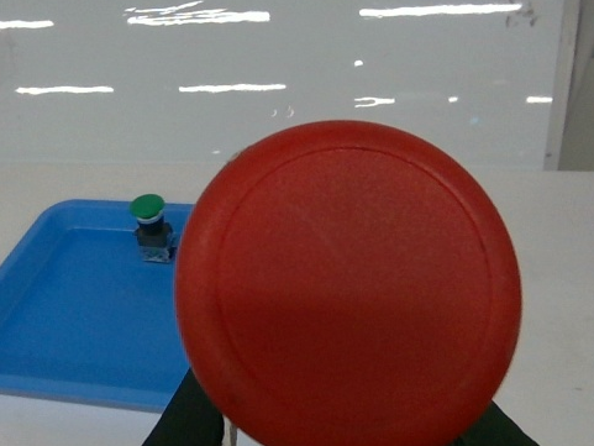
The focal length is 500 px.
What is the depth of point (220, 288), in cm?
6.1
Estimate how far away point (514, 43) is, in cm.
65.5
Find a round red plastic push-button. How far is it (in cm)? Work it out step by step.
Pixel: (347, 290)
Edge pixels: (174, 295), (521, 295)
Apparent size = 521 - 174 = 347 px
Actual size ≈ 4.4 cm
Distance from the camera = focal length · actual size / apparent size = 500 · 4.4 / 347 = 6.3 cm
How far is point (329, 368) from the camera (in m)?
0.06
